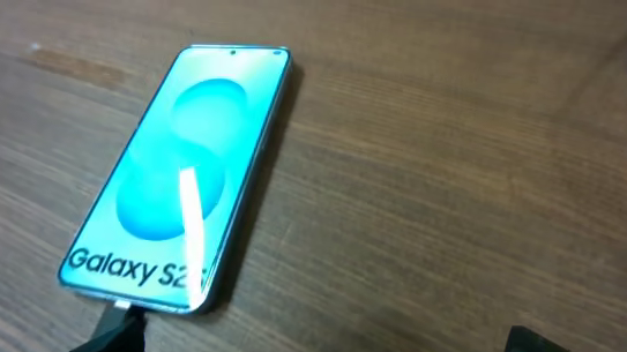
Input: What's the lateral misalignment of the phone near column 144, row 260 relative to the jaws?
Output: 7.2 centimetres left
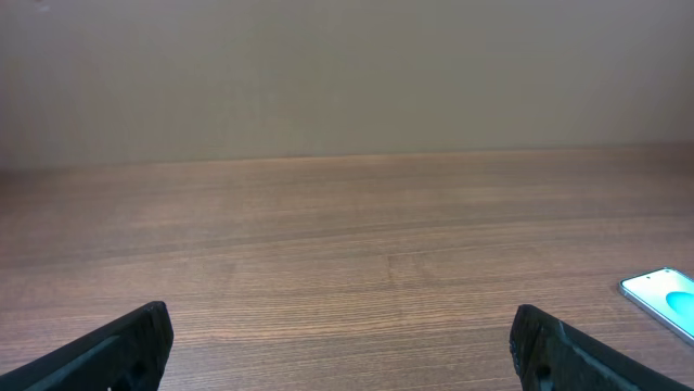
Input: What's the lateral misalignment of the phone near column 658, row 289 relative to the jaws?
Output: 29.4 centimetres right
